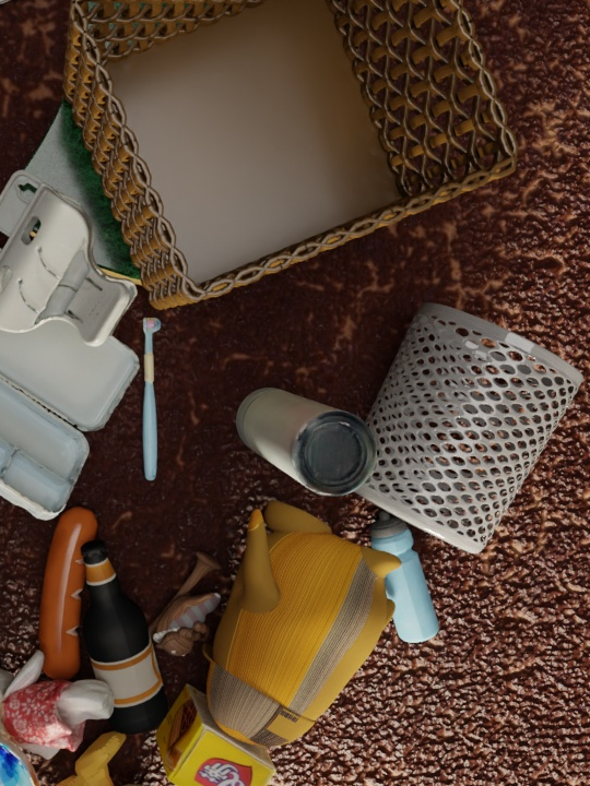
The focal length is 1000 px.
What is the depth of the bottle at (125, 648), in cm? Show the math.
Edges: (87, 542), (143, 733)
True span across the line of sight ≈ 18.4 cm
Apparent span = sqrt((143 - 87)^2 + (733 - 542)^2) = 199 px
Distance from the camera = focal length * true span / apparent span = 1000 * 18.4 / 199 = 92.5 cm
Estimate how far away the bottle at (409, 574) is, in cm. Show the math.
Edges: (383, 511), (422, 642)
True span across the line of sight ≈ 13.3 cm
Apparent span = sqrt((422 - 383)^2 + (642 - 511)^2) = 137 px
Distance from the camera = focal length * true span / apparent span = 1000 * 13.3 / 137 = 97.1 cm
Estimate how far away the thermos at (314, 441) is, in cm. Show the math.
Edges: (239, 405), (372, 472)
True span across the line of sight ≈ 12.7 cm
Apparent span = sqrt((372 - 239)^2 + (472 - 405)^2) = 149 px
Distance from the camera = focal length * true span / apparent span = 1000 * 12.7 / 149 = 85.2 cm
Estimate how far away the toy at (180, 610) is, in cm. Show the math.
Edges: (218, 564), (163, 650)
True span across the line of sight ≈ 9.7 cm
Apparent span = sqrt((218 - 163)^2 + (650 - 564)^2) = 102 px
Distance from the camera = focal length * true span / apparent span = 1000 * 9.7 / 102 = 95.1 cm
